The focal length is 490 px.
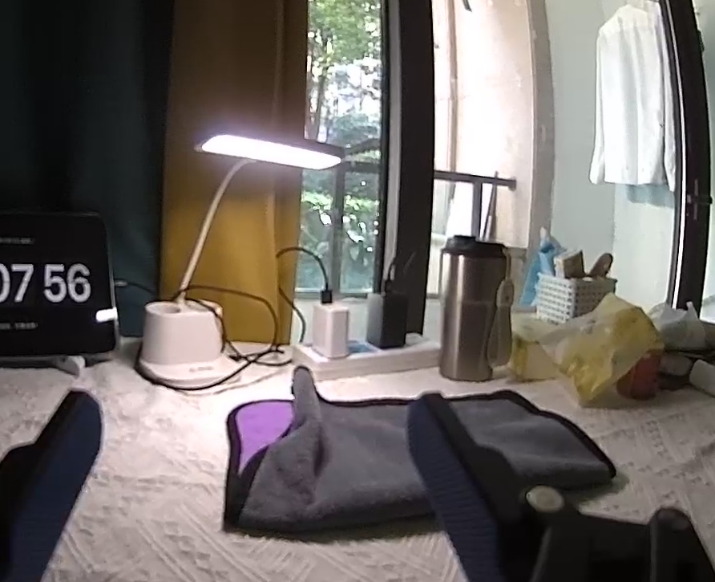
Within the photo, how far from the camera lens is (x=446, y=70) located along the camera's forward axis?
2.914 meters

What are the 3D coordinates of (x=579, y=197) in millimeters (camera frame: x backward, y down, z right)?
(-2440, -476, 1224)

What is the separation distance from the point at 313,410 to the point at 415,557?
152 millimetres

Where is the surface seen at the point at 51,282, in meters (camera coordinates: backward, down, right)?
(-0.480, -0.008, -0.343)

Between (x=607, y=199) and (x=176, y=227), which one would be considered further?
(x=607, y=199)

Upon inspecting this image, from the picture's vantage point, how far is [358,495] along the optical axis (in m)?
0.293

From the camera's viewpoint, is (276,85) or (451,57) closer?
(276,85)

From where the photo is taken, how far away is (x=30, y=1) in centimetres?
43.0

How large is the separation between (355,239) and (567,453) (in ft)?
7.376

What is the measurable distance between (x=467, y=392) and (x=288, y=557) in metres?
0.341

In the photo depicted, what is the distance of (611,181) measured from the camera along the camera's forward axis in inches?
74.73

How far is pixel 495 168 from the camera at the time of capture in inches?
104.89

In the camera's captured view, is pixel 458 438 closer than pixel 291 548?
Yes

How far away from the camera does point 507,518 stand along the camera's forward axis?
0.076 meters

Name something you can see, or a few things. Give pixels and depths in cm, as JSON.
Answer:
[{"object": "lit desk lamp", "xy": [182, 344], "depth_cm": 51.8}, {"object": "grey towel", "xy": [382, 465], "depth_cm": 34.6}, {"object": "clock tablet", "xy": [11, 286], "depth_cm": 44.7}]

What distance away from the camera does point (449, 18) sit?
2831 millimetres

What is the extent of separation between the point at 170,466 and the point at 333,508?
0.425 feet

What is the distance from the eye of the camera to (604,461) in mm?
347
